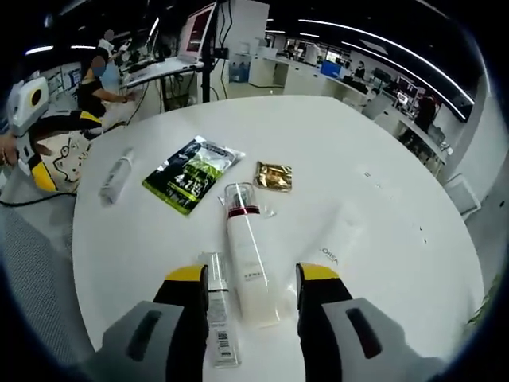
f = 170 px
Would the small bottle at pixel 244,223 make it through a 0.014 m-wide passage? Yes or no?
Answer:
No.
Can you tell how far the small bottle at pixel 244,223 is from the camera? Measure in m. Round it. Just the number.
Answer:
0.18
